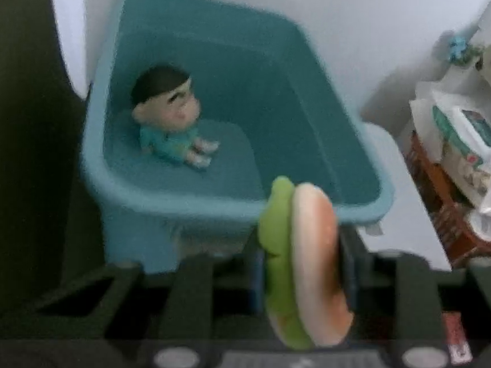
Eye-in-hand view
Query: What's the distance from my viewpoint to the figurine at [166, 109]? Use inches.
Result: 14.3
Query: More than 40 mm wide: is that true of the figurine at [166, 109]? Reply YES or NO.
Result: YES
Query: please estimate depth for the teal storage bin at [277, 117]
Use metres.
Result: 0.421
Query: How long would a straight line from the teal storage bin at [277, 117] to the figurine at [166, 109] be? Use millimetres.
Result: 113
